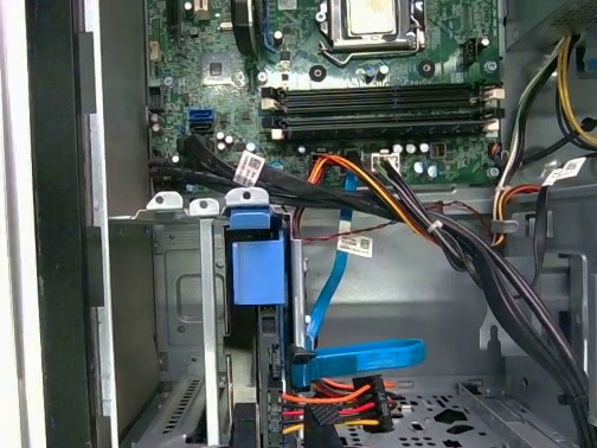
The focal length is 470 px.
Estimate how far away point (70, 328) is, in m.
0.182
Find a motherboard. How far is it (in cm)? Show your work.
Pixel: (290, 57)
Endpoints: (148, 69), (500, 69)
Size in the image = 500 - 148 = 352 px
Real size ≈ 24.5 cm
Depth = focal length * real size / size in the image = 470 * 24.5 / 352 = 32.7 cm
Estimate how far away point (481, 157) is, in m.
0.325
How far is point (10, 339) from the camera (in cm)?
36.7
